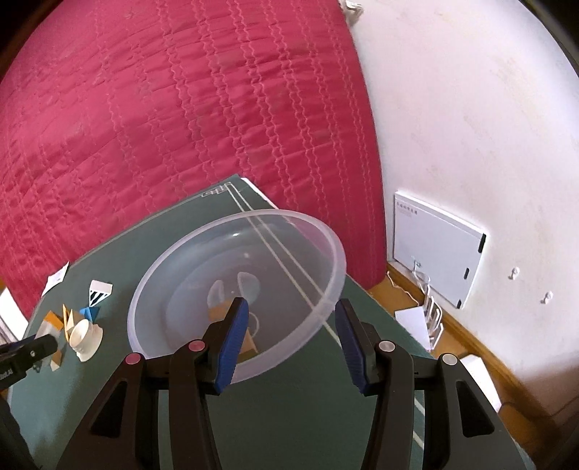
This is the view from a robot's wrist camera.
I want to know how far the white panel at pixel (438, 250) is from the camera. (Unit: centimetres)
65.8 centimetres.
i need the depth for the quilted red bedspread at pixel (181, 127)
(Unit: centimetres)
48.2 centimetres.
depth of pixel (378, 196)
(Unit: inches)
32.4 inches.
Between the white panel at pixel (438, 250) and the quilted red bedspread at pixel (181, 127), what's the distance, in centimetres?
88.8 centimetres.
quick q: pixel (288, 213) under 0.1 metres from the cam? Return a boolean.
False
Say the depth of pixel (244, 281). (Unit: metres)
0.231 metres.
